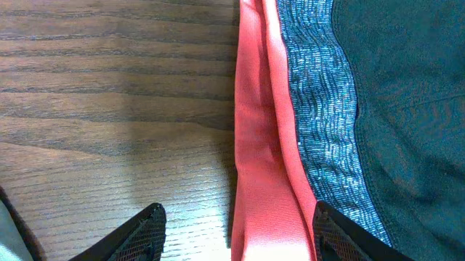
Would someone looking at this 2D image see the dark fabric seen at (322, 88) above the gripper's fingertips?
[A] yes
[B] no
A
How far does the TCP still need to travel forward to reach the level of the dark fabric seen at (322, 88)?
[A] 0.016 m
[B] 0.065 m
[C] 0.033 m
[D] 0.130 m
B
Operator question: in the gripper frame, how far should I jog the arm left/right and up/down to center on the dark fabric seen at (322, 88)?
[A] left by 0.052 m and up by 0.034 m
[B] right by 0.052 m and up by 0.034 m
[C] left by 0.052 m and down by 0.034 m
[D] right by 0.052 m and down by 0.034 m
B
